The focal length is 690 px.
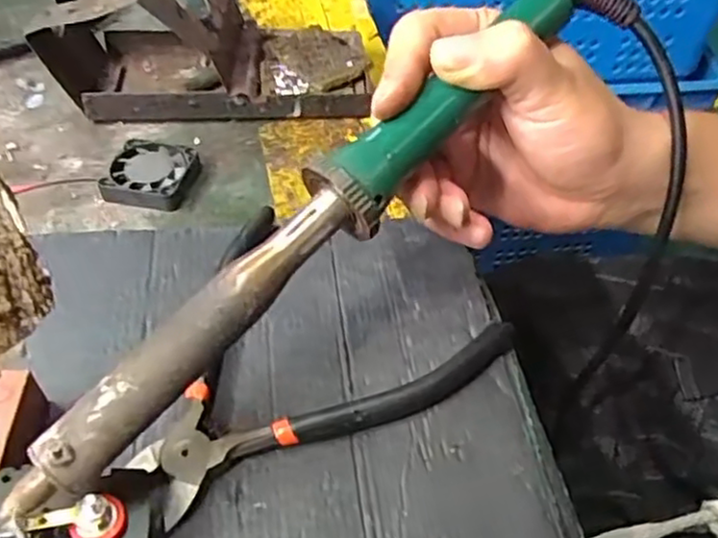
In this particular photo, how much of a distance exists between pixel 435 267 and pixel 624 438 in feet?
0.631

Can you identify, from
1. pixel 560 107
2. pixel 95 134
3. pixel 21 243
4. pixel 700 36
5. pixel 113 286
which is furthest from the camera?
pixel 700 36

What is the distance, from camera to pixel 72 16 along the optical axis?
1.164ft

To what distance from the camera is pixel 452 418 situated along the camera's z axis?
271mm

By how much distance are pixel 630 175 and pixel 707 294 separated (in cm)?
20.8

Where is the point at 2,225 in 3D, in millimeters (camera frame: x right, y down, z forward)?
(-109, -13, 216)

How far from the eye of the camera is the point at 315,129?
39.8 centimetres

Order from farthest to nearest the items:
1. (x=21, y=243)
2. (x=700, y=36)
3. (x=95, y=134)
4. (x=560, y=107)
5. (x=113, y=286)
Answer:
(x=700, y=36), (x=95, y=134), (x=113, y=286), (x=560, y=107), (x=21, y=243)

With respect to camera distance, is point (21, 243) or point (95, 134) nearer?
point (21, 243)

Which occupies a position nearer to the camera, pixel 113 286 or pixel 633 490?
pixel 113 286

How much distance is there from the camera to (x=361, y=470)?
25.6cm

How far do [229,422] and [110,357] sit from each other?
60mm

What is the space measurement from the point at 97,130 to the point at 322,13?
0.185m

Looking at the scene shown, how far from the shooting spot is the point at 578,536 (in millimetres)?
244

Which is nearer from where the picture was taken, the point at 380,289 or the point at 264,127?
the point at 380,289

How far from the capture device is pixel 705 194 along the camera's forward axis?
30.6cm

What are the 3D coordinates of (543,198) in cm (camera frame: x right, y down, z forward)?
(8.0, -3.1, 29.6)

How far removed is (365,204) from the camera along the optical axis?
0.228 m

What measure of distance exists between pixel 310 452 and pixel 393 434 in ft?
0.105

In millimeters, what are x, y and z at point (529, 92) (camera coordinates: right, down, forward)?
(62, -64, 247)

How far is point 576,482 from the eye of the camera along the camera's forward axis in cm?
41.8

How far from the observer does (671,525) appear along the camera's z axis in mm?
370

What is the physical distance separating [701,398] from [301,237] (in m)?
0.312
